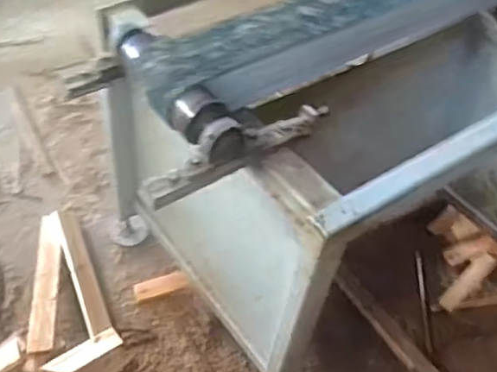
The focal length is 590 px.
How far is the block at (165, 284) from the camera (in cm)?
167.6
